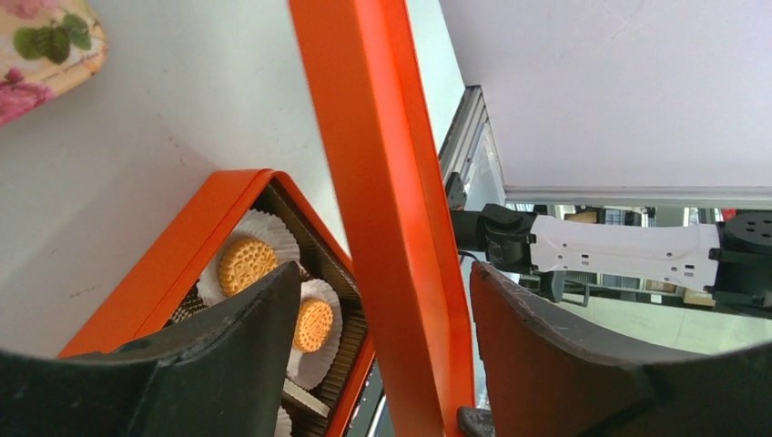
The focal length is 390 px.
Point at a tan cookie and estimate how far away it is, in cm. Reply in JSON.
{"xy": [248, 263], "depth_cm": 28.9}
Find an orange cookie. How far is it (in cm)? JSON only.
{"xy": [314, 314], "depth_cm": 35.4}
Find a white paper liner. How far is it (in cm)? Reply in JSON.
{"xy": [261, 227], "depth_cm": 29.6}
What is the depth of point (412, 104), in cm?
25.7
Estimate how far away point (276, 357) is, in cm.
11.4
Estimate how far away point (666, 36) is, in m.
0.569
